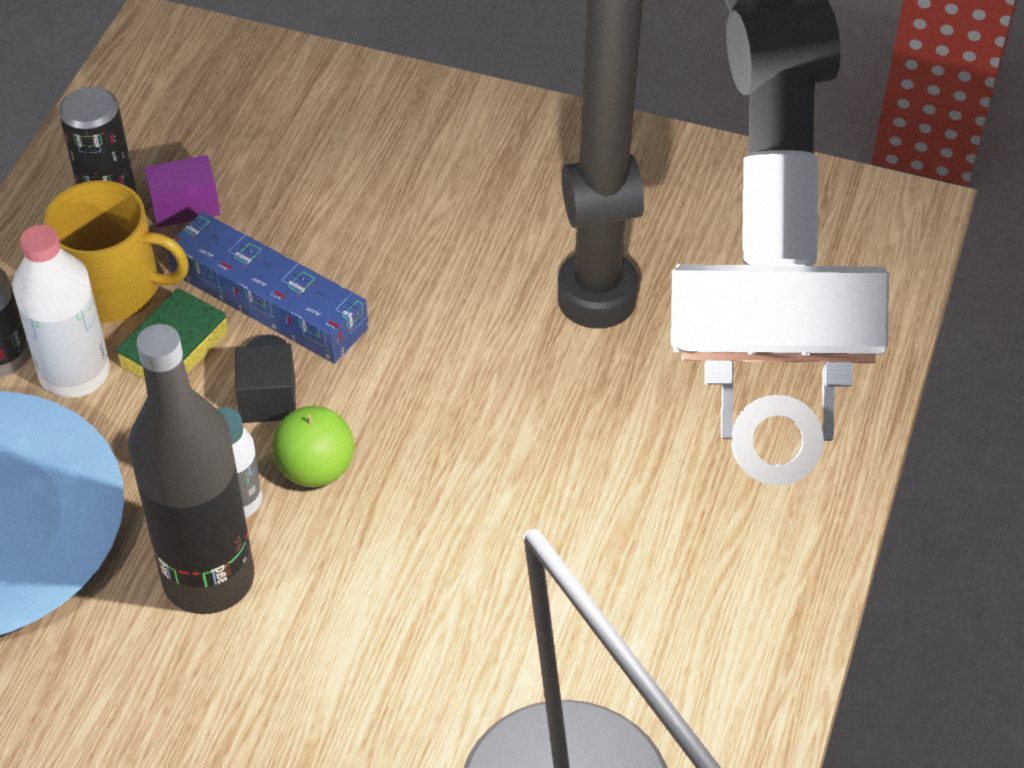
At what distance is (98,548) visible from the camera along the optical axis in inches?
65.69

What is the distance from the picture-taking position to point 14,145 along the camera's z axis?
2.88 metres

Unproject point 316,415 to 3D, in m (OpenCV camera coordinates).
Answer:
(-0.162, 0.026, 1.694)

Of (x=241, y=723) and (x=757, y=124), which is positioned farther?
(x=241, y=723)

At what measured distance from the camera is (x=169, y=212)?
1899mm

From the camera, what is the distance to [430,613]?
164.7cm

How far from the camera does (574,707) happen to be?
157.4 centimetres

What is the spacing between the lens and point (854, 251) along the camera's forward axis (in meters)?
1.89

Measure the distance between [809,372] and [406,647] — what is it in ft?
1.47

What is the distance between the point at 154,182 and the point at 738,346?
768mm

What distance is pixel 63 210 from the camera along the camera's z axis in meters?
1.82

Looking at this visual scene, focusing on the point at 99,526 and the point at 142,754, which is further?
the point at 99,526

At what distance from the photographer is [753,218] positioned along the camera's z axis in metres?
1.30

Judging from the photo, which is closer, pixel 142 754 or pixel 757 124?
pixel 757 124

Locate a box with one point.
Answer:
[271,288]

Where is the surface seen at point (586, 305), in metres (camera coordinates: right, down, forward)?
(0.066, -0.070, 1.808)

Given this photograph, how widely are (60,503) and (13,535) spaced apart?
47 mm

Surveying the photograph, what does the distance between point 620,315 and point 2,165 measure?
1331 millimetres
